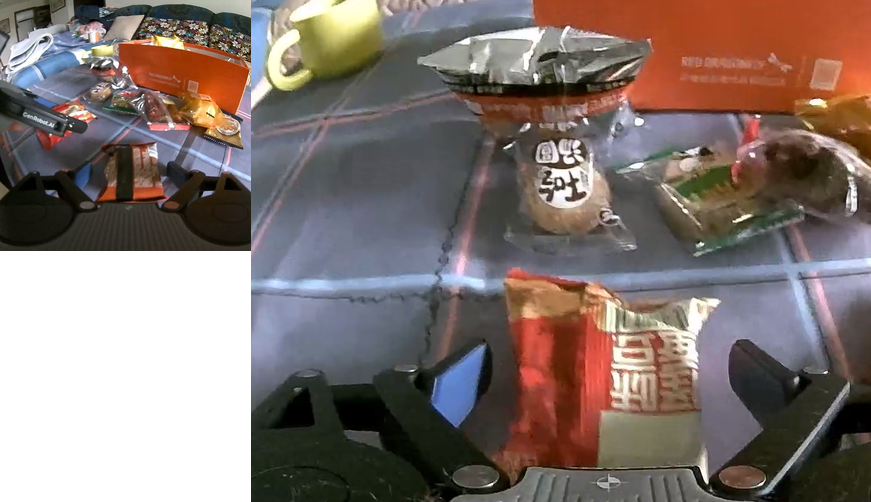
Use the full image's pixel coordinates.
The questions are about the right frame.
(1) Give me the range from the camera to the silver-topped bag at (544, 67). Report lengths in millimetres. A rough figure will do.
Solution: 179
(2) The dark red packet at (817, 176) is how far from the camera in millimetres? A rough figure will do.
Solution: 175
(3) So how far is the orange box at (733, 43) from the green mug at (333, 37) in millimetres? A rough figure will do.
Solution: 339
